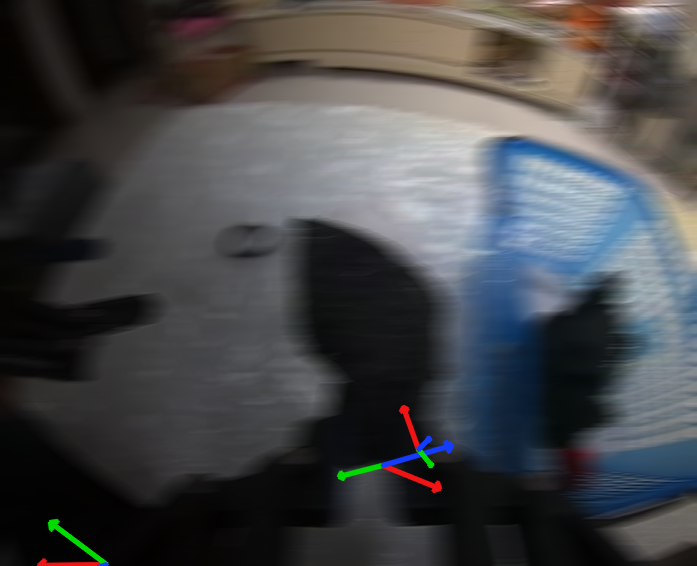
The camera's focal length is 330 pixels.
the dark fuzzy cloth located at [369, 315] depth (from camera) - 103 millimetres
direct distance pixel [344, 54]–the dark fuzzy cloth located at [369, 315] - 1673 millimetres
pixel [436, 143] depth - 400 millimetres
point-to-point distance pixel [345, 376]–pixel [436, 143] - 392 millimetres
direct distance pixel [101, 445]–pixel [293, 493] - 300 millimetres
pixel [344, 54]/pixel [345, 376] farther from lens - Pixel [344, 54]
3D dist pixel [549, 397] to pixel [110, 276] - 448 millimetres
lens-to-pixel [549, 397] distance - 162 millimetres
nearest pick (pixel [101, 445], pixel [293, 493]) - Pixel [293, 493]
